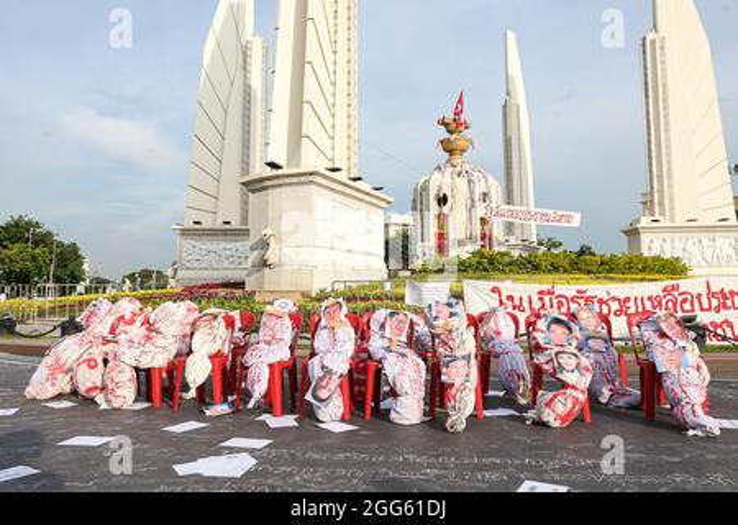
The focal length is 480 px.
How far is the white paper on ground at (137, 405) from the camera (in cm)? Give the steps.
Edges: (123, 407), (150, 407)
True size ≈ 30.6 cm
Apparent size = 150 - 123 = 27 px
Depth = focal length × true size / apparent size = 480 × 30.6 / 27 = 544.0 cm
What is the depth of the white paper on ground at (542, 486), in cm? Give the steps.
Edges: (517, 487), (569, 487)
True size ≈ 31.8 cm
Apparent size = 569 - 517 = 52 px
Depth = focal length × true size / apparent size = 480 × 31.8 / 52 = 293.5 cm
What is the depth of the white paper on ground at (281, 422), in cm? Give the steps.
Edges: (265, 422), (297, 421)
True size ≈ 32.2 cm
Apparent size = √((297 - 265)² + (422 - 421)²) = 32 px
Depth = focal length × true size / apparent size = 480 × 32.2 / 32 = 483.0 cm
